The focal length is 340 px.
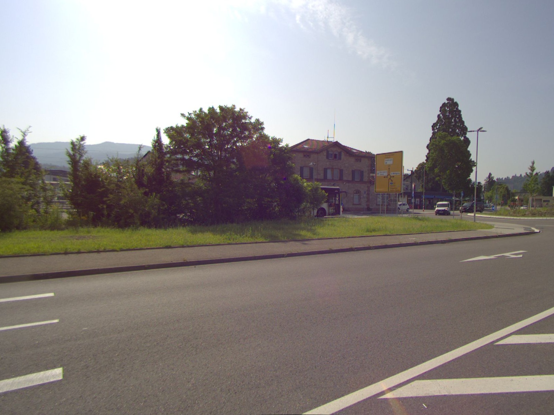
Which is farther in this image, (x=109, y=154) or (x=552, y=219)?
(x=552, y=219)

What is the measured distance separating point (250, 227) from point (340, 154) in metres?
40.7

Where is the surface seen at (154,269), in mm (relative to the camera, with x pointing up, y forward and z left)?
(-1398, 8235, 2866)

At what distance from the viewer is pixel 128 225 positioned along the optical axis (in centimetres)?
1404

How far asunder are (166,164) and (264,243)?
977 cm

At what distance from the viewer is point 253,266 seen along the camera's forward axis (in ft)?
28.2

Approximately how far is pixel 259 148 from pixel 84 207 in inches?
378

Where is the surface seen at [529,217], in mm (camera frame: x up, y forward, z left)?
(-962, 34399, -26891)

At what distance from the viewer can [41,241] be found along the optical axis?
10259 mm

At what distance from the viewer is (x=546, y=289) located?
6.06 meters

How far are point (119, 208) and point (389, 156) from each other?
23291 mm

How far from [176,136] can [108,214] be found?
5048 millimetres

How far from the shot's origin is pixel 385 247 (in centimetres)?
1243

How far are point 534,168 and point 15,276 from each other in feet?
178

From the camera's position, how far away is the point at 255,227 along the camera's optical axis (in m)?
15.0

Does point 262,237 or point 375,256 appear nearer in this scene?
point 375,256

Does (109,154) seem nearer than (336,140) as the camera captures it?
Yes

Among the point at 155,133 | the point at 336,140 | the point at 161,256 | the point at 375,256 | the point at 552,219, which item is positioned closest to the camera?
the point at 161,256

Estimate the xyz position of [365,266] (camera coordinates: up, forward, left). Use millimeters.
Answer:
(-1434, 8521, -2249)

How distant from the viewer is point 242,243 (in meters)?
11.7

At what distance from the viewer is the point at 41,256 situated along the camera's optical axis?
8823 millimetres

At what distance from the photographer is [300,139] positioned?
53736mm

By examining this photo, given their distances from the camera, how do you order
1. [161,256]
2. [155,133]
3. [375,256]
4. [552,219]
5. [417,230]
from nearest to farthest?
[161,256]
[375,256]
[417,230]
[155,133]
[552,219]
